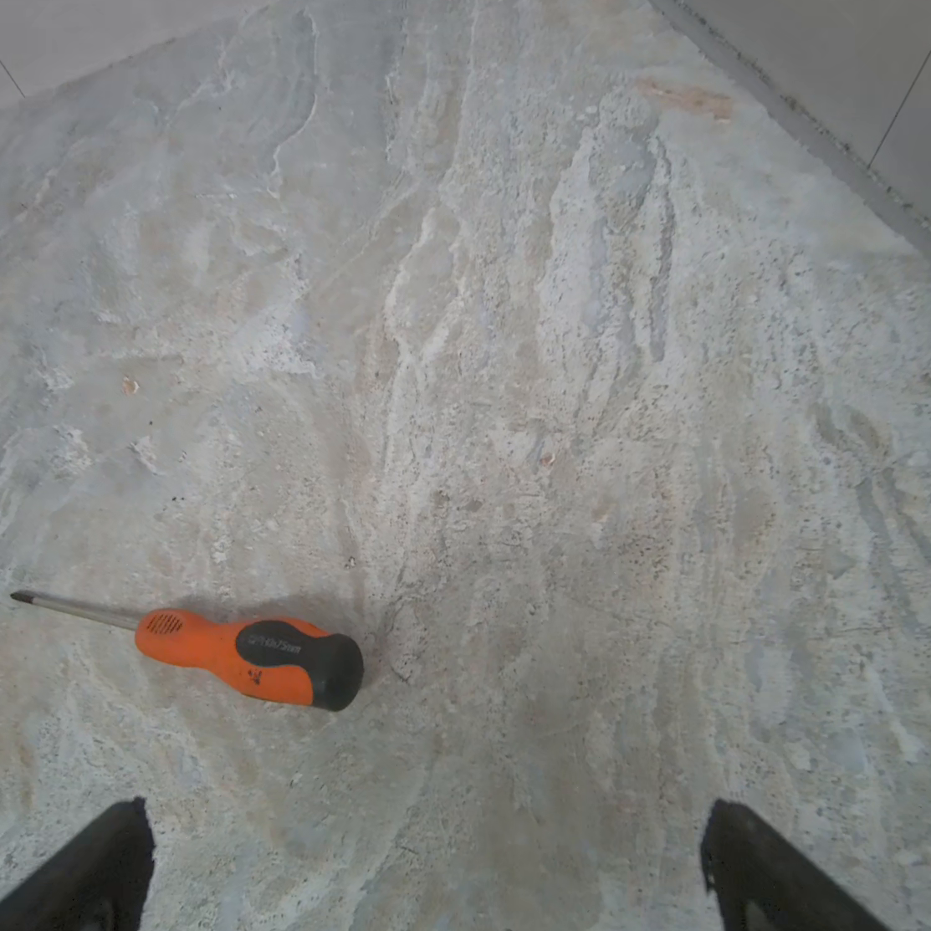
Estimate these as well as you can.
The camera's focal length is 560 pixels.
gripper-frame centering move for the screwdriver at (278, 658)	left 1.7 in, then down 1.0 in
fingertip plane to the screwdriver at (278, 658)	2.7 in
